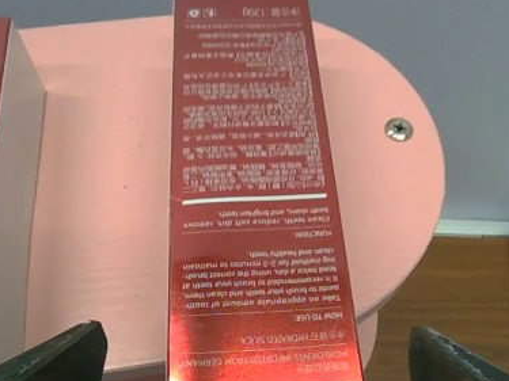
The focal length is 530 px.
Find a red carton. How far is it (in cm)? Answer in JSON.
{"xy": [265, 368], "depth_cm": 15.0}
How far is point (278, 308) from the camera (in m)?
0.16
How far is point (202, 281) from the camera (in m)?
0.16
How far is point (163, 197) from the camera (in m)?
0.22
